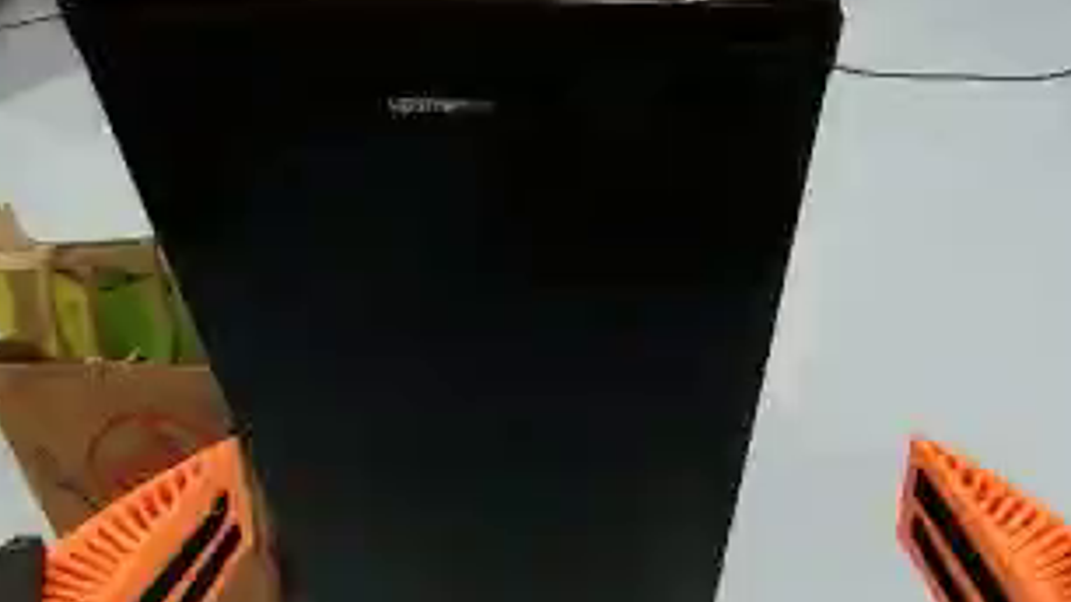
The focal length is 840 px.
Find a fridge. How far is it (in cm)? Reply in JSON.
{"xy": [463, 320], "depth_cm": 61.9}
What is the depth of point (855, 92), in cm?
196.5
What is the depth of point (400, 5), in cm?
47.8
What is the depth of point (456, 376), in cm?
65.8
